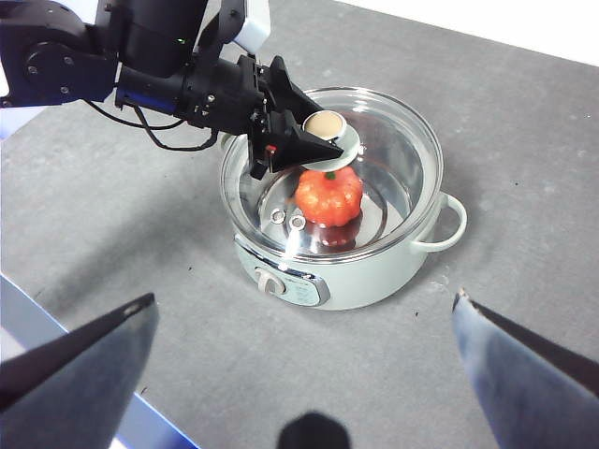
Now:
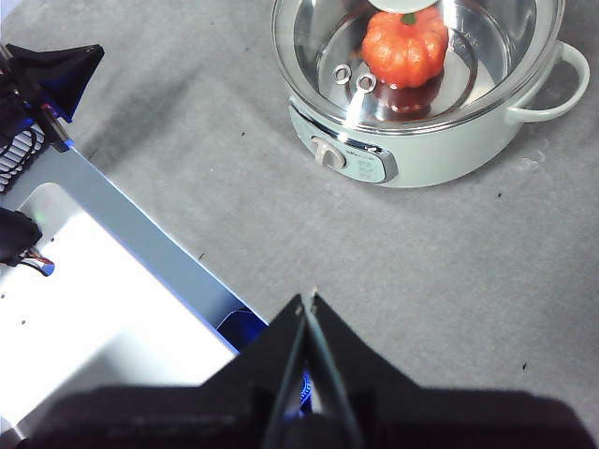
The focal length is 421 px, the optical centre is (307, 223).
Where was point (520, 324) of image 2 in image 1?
[450, 433]
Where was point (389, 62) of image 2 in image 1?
[317, 207]
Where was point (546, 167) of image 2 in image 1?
[450, 289]
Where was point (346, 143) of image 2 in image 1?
[285, 272]
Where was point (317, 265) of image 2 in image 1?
[261, 390]
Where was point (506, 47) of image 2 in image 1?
[407, 194]
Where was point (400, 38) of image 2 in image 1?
[324, 190]
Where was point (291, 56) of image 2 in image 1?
[237, 203]
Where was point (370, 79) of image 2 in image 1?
[300, 220]
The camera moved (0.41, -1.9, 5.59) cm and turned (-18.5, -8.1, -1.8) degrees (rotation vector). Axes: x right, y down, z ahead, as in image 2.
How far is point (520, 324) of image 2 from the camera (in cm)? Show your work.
In image 1: (450, 433)
Lens distortion: small
Without the rotation = (450, 433) rotated by (18.5, 8.1, 1.8) degrees = (497, 294)
Disparity in y = 294 - 324 = -30 px
Pixels from centre = 294 - 223 = 71 px
Depth = (focal length * move down - pixels from centre * move ahead) / disparity = (421 * (-1.9) - 71 * 5.59) / (-30) = (-799.9 - 396.89) / (-30) = -1196.79 / (-30) = 39.9 cm
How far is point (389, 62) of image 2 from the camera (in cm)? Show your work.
In image 1: (317, 207)
Lens distortion: small
Without the rotation = (317, 207) rotated by (18.5, 8.1, 1.8) degrees = (383, 64)
Disparity in x = 383 - 389 = -6 px, too small to triangulate
Depth by eye ≈ 39.6 cm
